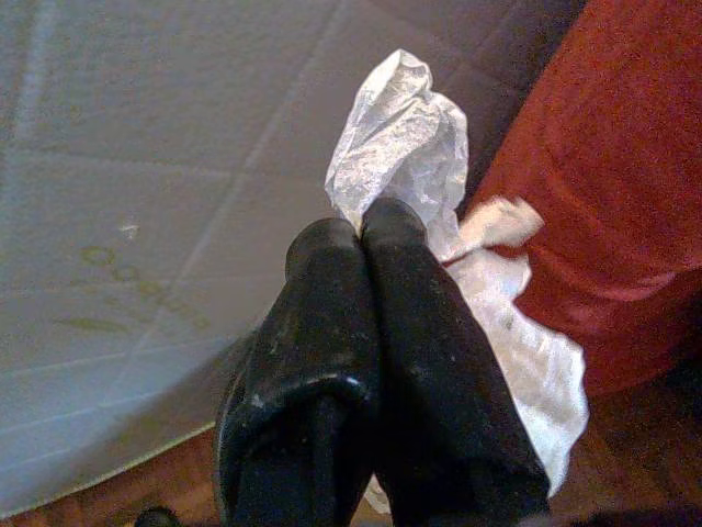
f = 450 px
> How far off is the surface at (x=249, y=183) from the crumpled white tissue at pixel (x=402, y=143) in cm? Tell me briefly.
That's roughly 15.2 cm.
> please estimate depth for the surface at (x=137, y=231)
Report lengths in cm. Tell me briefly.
I'd estimate 22.6 cm.
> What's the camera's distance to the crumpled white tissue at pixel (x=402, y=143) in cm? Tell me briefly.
Estimated at 9.9 cm.
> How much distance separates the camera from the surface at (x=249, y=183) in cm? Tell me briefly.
Close to 23.5 cm.
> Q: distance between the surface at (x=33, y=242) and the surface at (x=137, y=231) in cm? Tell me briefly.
They're about 4.4 cm apart.
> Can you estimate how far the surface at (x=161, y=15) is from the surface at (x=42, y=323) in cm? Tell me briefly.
Around 19.5 cm, point to point.
